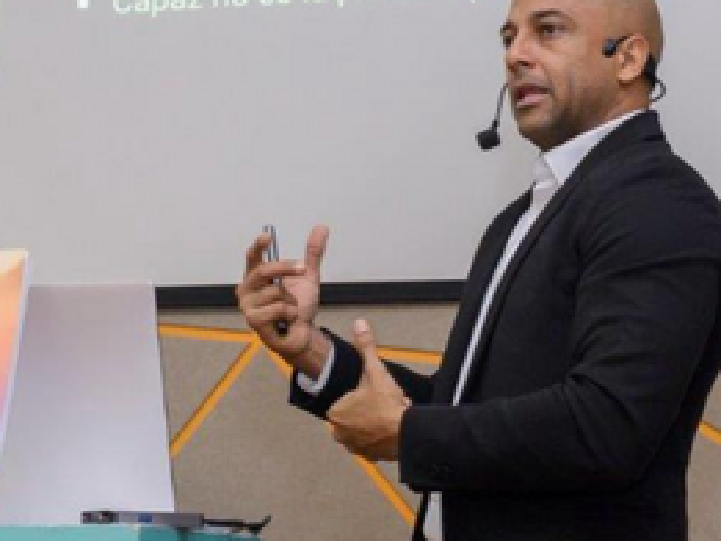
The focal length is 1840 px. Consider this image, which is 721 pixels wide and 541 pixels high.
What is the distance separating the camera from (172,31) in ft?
12.3

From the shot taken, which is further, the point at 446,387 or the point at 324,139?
the point at 324,139

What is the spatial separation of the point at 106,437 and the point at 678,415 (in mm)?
725

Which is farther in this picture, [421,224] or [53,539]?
[421,224]

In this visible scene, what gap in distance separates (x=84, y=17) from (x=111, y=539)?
6.38ft

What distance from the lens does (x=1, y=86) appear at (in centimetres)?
382

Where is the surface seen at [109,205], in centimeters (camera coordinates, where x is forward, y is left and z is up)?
(373, 51, 13)

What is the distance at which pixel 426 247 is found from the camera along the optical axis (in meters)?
3.58

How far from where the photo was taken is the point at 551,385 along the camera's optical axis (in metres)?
2.23

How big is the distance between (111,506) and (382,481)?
50.9 inches

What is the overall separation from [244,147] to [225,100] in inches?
4.2

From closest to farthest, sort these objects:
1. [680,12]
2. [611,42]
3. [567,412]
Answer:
1. [567,412]
2. [611,42]
3. [680,12]

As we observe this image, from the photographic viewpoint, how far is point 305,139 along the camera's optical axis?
144 inches

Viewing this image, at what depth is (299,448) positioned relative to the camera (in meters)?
3.64

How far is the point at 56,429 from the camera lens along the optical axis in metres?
2.39

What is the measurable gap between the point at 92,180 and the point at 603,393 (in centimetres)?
188

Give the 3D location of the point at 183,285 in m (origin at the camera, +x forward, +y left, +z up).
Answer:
(3.68, 0.35, -0.03)

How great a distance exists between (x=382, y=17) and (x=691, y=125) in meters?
0.65

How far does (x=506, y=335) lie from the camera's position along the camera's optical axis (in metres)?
2.28

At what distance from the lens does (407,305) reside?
3590 mm

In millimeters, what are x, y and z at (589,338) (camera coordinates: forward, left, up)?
(2135, -266, -78)

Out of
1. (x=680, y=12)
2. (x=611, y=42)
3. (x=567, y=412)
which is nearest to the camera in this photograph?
(x=567, y=412)

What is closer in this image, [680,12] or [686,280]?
[686,280]
